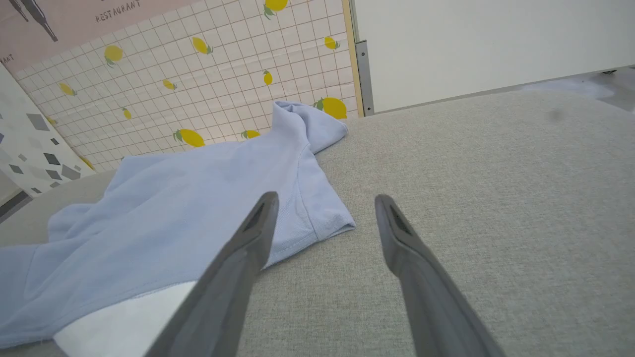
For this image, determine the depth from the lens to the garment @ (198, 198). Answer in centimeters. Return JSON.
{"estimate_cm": 24.2}

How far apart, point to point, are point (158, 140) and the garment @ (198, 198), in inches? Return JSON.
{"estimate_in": 37.2}

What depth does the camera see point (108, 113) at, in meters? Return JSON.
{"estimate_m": 0.935}

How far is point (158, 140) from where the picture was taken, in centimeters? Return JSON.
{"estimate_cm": 100.1}

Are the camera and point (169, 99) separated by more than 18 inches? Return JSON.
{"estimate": true}

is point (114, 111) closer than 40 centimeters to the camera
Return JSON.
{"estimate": false}

